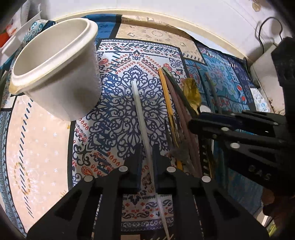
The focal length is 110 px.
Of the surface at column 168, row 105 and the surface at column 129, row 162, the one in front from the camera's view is the surface at column 129, row 162.
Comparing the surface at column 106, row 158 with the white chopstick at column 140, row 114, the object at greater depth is the white chopstick at column 140, row 114.
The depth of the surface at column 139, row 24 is 22 cm.
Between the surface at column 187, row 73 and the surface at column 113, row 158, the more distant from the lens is the surface at column 187, row 73.
